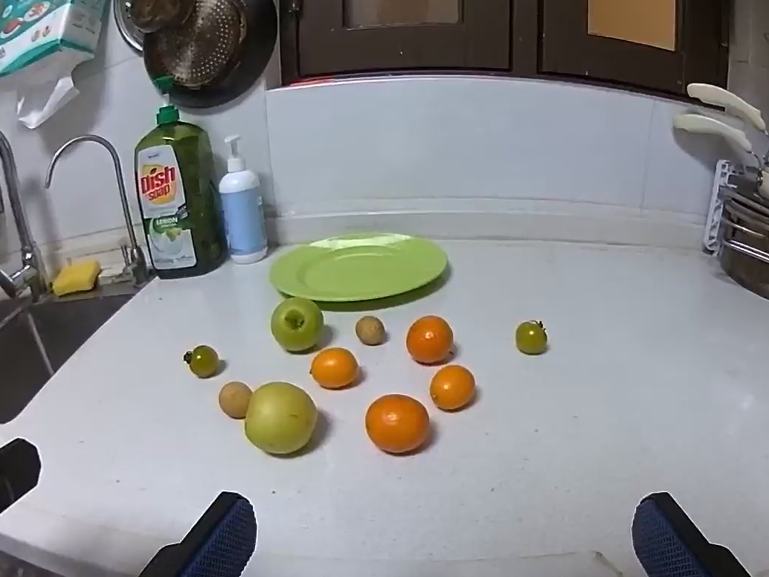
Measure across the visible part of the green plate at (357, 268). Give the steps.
True size ≈ 22.1 cm
Edges: (270, 275), (446, 260)
Size in the image = √((446 - 270)² + (275 - 260)²) = 177 px
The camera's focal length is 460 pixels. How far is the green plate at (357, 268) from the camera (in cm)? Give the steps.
Depth = focal length · true size / size in the image = 460 · 22.1 / 177 = 57.4 cm
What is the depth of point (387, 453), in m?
0.31
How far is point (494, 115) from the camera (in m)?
0.60
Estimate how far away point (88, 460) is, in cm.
28.0
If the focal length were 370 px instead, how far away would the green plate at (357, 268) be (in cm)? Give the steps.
Depth = focal length · true size / size in the image = 370 · 22.1 / 177 = 46.2 cm
